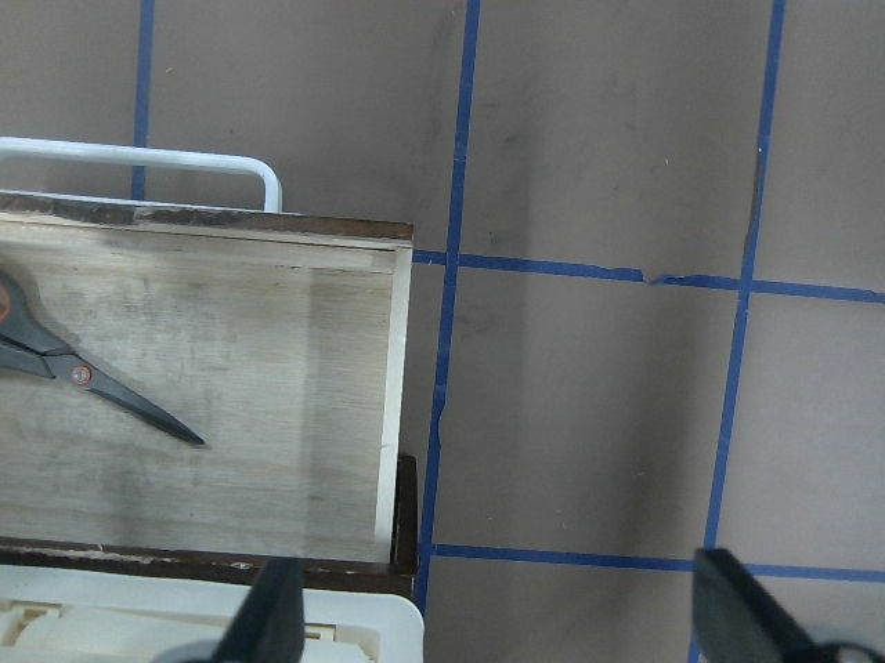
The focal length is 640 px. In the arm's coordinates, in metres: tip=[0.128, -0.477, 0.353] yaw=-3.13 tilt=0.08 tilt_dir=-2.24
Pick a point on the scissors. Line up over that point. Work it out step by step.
Scissors: at (32, 351)
Spot straight below the gripper: (443, 387)
Error right in the picture ~ -0.246 m
Error up in the picture ~ 0.043 m
Picture right, in the arm's axes = (cos(yaw), sin(yaw)) = (cos(-3.13), sin(-3.13)) = (-1.000, -0.012)
Picture up, in the arm's axes = (-sin(yaw), cos(yaw)) = (0.012, -1.000)
Move = error right * picture right + error up * picture up = -0.246 * (-1.000, -0.012) + 0.043 * (0.012, -1.000) = (0.247, -0.040) m
Target = tip + move = (0.128, -0.477) + (0.247, -0.040) = (0.375, -0.517) m
Length of the move = sqrt(0.247**2 + (-0.040)**2) = 0.250 m
Lined up already (within 0.02 m)? 0.250 >= 0.02, so no
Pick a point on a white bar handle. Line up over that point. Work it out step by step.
White bar handle: at (62, 151)
Spot straight below the gripper: (443, 387)
Error right in the picture ~ -0.208 m
Error up in the picture ~ 0.153 m
Picture right, in the arm's axes = (cos(yaw), sin(yaw)) = (cos(-3.13), sin(-3.13)) = (-1.000, -0.012)
Picture up, in the arm's axes = (-sin(yaw), cos(yaw)) = (0.012, -1.000)
Move = error right * picture right + error up * picture up = -0.208 * (-1.000, -0.012) + 0.153 * (0.012, -1.000) = (0.210, -0.151) m
Target = tip + move = (0.128, -0.477) + (0.210, -0.151) = (0.338, -0.628) m
Length of the move = sqrt(0.210**2 + (-0.151)**2) = 0.259 m
Lined up already (within 0.02 m)? 0.259 >= 0.02, so no
